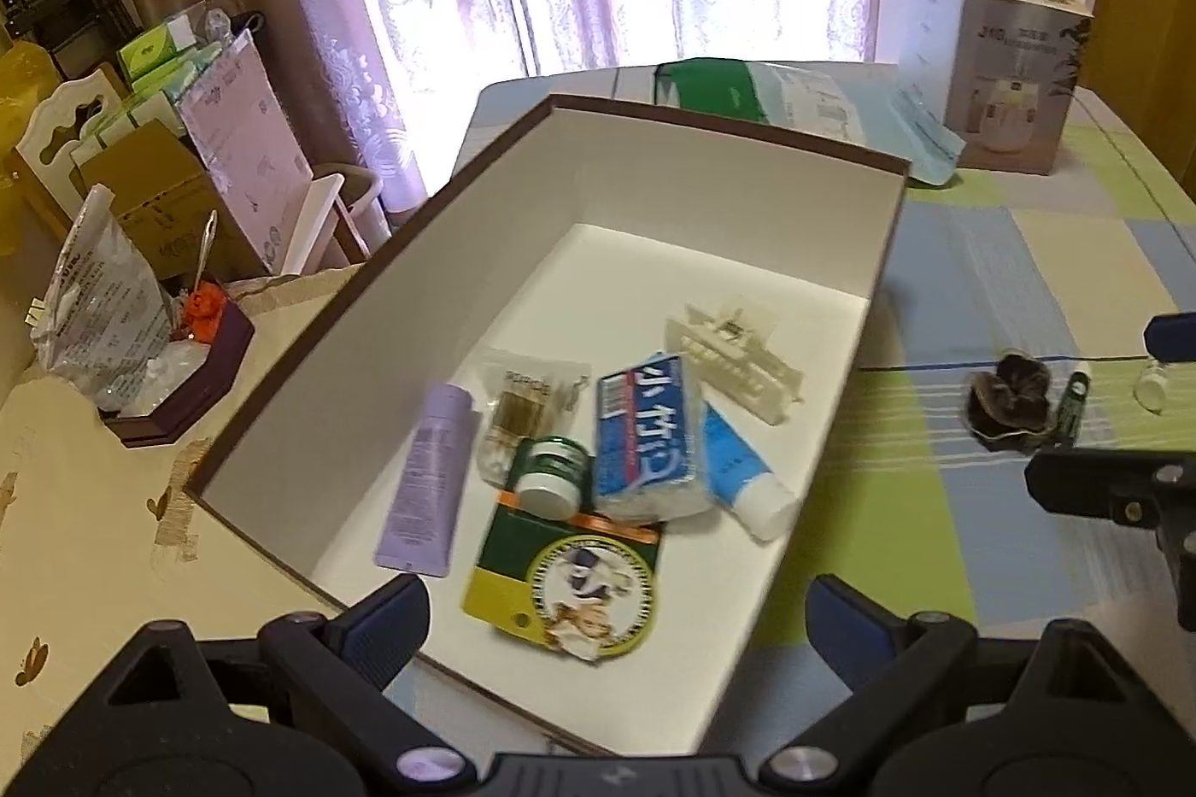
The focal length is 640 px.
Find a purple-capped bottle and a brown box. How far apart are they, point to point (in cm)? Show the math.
Purple-capped bottle: pixel (419, 524), depth: about 34.3 cm
Brown box: pixel (159, 181), depth: about 79.6 cm
Difference across the image: about 79.9 cm
Depth difference = 79.6 - 34.3 = 45.3 cm
Total distance = sqrt(difference across the image^2 + depth difference^2) = sqrt(79.9^2 + 45.3^2) = 91.8 cm
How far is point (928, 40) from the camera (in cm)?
44.5
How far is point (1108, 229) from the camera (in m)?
0.44
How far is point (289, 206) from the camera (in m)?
1.13
